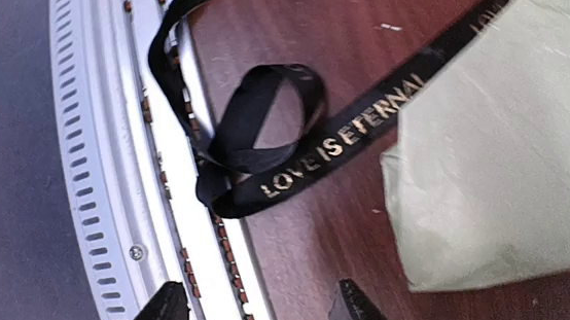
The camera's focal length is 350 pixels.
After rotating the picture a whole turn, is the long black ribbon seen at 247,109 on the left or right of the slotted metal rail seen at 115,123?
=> right
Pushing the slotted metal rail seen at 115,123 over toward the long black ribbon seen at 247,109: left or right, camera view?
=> right
